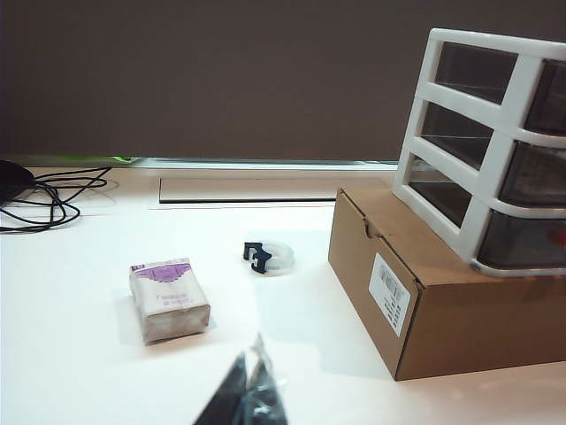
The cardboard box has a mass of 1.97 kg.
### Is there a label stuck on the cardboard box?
Yes, a white one.

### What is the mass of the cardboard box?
The cardboard box has a mass of 1.97 kg.

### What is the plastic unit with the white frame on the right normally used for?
It is normally used for storing small items in its drawers.

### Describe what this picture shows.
A white table holds a small purple-and-white packet, a small clear ring-like item with a black part, a cardboard box with a white-framed drawer unit on top, and some black cables, with a gripper tip at the bottom.

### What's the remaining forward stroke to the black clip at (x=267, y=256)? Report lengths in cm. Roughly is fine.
about 29 cm

